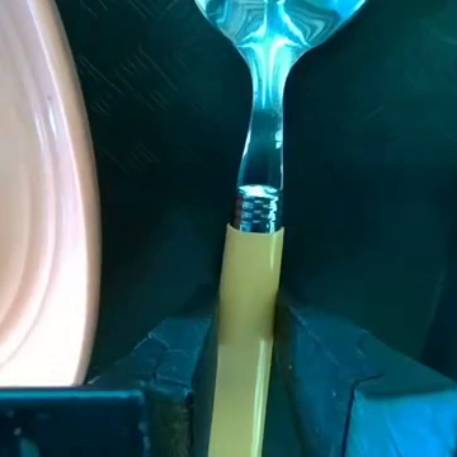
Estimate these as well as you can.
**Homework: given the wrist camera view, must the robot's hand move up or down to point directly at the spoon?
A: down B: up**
B

